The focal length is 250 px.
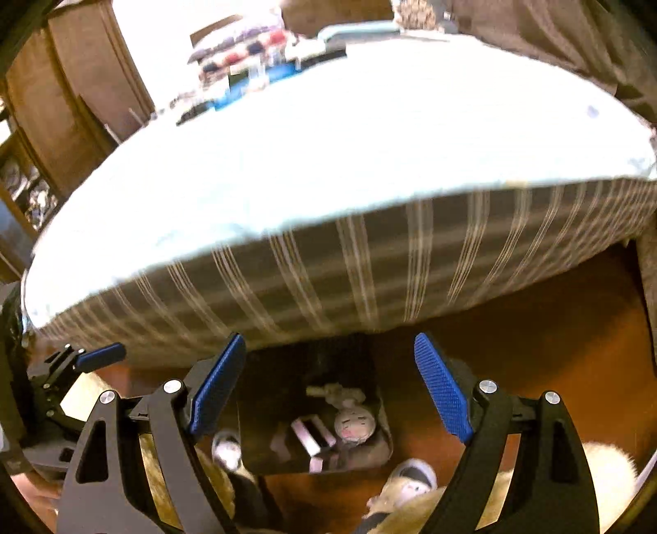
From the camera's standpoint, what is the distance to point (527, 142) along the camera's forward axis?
114 mm

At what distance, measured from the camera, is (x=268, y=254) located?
14.8 cm

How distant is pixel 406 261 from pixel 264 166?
0.347 feet

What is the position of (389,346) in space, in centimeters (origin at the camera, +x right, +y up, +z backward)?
(12.6, -15.5, -49.3)

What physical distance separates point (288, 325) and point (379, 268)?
0.089m

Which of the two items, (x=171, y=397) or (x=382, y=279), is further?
(x=382, y=279)

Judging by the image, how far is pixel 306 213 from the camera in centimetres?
13.5

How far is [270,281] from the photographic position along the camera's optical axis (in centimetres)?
16.2

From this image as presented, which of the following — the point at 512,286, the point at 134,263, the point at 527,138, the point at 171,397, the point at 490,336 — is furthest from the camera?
the point at 490,336

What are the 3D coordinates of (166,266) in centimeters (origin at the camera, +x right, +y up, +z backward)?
(-11.2, 0.3, -15.0)

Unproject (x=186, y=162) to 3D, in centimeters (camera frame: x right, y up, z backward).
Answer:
(-10.1, 7.7, -14.9)

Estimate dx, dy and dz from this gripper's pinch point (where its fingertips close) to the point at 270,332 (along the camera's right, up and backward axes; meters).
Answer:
(-0.050, -0.016, -0.078)

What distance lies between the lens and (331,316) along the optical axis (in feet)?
0.652

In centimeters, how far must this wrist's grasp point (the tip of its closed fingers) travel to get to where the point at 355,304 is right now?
6.5

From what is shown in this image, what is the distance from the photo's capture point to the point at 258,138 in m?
0.135

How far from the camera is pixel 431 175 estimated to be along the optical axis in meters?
0.125

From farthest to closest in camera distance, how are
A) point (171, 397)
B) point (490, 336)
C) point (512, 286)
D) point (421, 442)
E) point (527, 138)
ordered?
point (490, 336) > point (421, 442) > point (512, 286) > point (527, 138) > point (171, 397)

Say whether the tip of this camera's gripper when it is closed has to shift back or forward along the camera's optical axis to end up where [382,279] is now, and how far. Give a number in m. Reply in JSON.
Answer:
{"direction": "forward", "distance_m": 0.042}

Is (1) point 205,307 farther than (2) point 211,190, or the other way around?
(1) point 205,307

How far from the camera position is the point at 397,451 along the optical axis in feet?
1.230

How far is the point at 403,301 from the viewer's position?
7.82 inches

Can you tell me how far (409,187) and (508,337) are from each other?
0.519m

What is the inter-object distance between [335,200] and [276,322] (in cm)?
11.1

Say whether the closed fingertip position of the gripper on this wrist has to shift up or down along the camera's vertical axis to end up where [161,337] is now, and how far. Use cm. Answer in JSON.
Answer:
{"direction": "down", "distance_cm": 3.2}

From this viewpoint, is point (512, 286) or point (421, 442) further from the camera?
point (421, 442)

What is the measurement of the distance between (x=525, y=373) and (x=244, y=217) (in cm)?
60.0

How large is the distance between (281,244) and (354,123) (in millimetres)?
83
